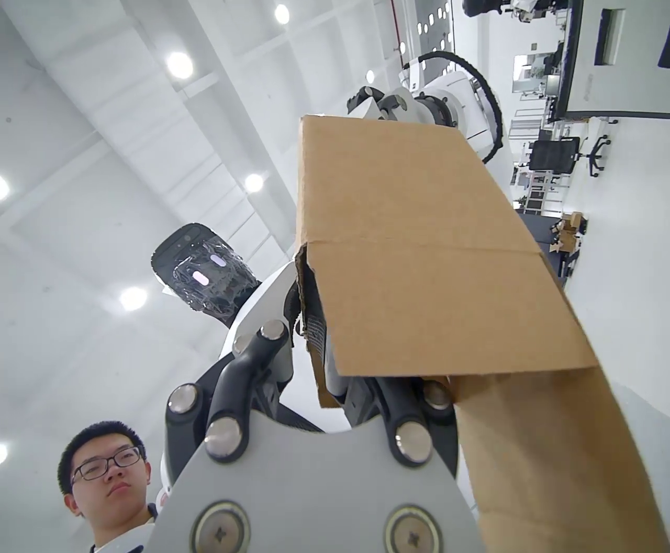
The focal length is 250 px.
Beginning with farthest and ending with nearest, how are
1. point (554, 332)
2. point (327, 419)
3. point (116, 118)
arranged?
point (116, 118) → point (327, 419) → point (554, 332)

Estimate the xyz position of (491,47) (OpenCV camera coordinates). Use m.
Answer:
(3.218, -4.325, 4.373)

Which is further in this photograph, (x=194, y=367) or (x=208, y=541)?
(x=194, y=367)

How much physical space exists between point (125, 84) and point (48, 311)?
2530mm

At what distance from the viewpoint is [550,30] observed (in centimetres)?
356.3

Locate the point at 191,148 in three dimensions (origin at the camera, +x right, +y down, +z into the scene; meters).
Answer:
(-1.691, -1.569, 3.134)

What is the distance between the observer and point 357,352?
0.06 m

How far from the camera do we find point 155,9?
2839 millimetres

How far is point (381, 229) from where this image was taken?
0.09 m

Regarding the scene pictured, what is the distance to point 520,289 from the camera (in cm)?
7.5

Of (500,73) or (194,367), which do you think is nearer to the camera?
(194,367)

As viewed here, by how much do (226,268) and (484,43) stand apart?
22.024ft

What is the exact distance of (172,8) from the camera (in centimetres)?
293.7

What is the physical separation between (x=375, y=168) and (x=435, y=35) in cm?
716.1

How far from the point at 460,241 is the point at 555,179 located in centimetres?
638.6

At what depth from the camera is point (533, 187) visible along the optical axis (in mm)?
4834

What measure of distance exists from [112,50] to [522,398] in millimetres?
4133

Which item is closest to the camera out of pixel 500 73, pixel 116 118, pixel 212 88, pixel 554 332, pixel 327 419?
pixel 554 332

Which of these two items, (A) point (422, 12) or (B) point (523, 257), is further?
(A) point (422, 12)

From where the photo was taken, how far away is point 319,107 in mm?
4520

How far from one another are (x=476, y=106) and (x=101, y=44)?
13.040 feet

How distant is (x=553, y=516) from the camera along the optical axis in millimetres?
65

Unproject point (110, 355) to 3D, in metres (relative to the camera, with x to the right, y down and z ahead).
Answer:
(-2.460, 0.952, 2.820)
